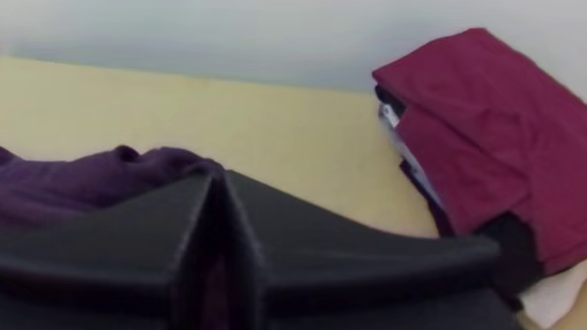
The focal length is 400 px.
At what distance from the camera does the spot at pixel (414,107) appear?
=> Roughly 40.2 centimeters.
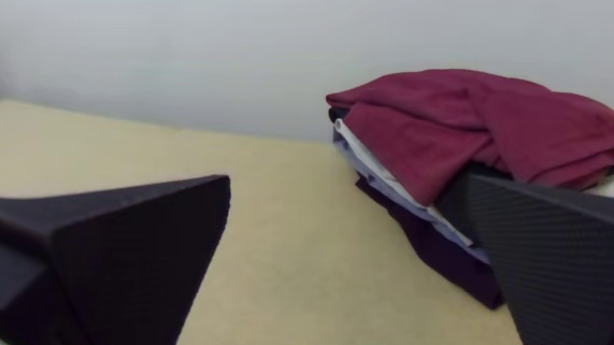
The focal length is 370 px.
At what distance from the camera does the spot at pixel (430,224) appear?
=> Roughly 33.2 centimeters.
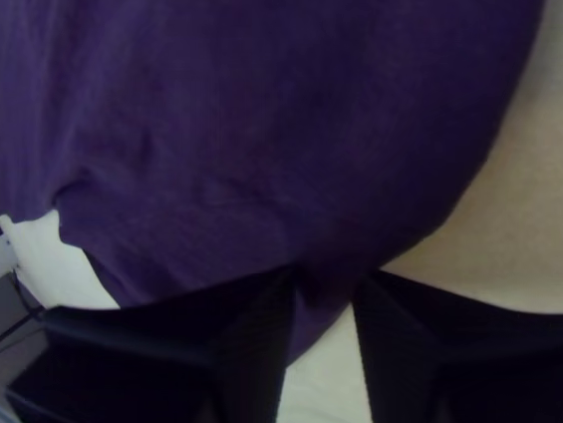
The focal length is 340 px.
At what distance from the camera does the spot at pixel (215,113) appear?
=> Roughly 10.2 centimeters.
